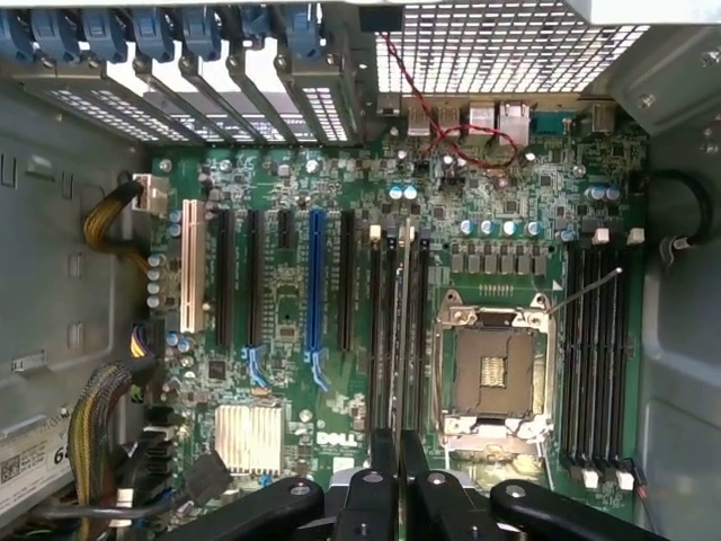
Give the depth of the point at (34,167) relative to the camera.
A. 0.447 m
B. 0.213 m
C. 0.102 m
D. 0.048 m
B.
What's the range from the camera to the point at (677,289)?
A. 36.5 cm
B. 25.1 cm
B.
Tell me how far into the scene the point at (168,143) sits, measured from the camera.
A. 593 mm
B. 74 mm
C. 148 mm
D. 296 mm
D.
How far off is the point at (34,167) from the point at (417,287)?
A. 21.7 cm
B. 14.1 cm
A.
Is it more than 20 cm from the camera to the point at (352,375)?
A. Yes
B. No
A.
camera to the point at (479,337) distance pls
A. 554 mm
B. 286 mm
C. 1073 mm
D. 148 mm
B.
